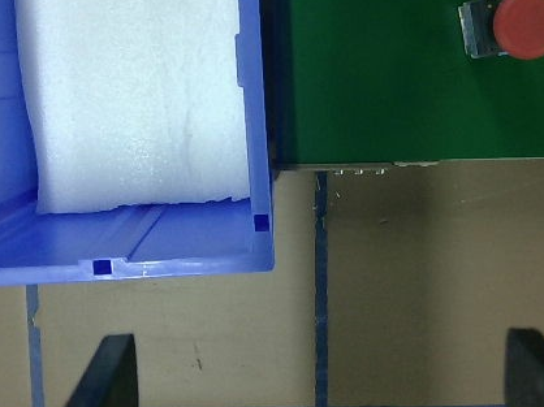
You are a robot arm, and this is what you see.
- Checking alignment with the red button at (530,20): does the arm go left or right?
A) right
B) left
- A) right
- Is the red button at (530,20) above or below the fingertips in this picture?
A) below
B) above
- B) above
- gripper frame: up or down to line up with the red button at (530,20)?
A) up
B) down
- A) up
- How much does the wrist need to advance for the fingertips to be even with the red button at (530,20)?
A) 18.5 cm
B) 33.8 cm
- A) 18.5 cm
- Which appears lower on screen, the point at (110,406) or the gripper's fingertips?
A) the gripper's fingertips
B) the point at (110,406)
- B) the point at (110,406)
